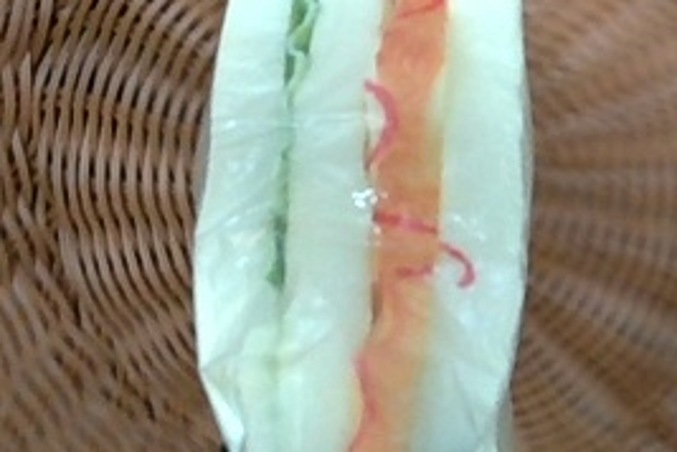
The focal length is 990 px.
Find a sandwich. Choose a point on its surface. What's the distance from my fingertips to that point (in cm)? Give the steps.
Where the fingertips would meet: at (357, 445), depth ~ 16.3 cm
Sandwich: at (371, 247), depth ~ 13.8 cm
Ahead = object depth - fingertip depth = 13.8 - 16.3 = -2.5 cm
Right of the fingertips ~ 0.4 cm
Down from the fingertips ~ -3.6 cm
Distance = sqrt(ahead**2 + right**2 + down**2) = sqrt((-2.5)**2 + 0.4**2 + (-3.6)**2) = 4.4 cm
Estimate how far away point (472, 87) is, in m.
0.147
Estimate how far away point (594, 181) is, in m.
0.281
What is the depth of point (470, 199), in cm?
14.1
